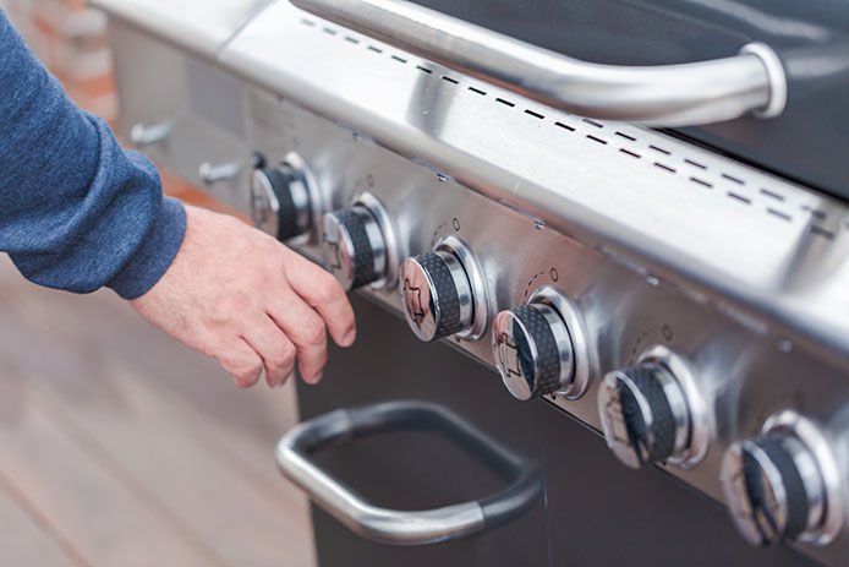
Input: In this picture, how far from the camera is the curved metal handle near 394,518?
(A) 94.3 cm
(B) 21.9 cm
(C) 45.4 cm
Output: A
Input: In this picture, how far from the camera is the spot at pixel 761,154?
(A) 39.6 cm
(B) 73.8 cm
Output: B
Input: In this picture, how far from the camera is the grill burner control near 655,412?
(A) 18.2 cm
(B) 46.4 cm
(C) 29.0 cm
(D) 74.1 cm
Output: D
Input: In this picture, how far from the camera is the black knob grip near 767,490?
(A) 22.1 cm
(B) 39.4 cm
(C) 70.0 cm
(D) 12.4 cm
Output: C
